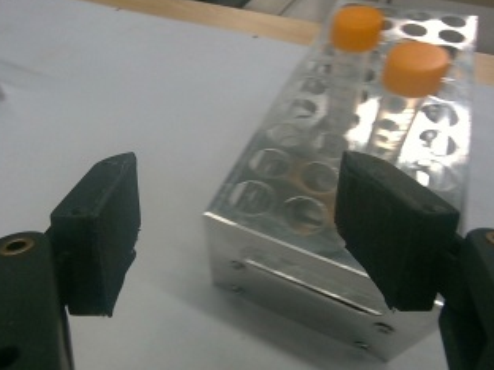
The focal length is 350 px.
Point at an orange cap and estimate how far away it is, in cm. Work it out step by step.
Position in the image: (417, 60)
Opposite edges: (409, 95), (422, 43)
Span in the image = √((422 − 409)² + (95 − 43)²) = 54 px
True span ≈ 2.0 cm
Distance = focal length × true span ÷ span in the image = 350 × 2.0 ÷ 54 = 13.0 cm
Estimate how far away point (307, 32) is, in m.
0.435
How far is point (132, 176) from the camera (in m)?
0.091
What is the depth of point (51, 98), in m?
0.333
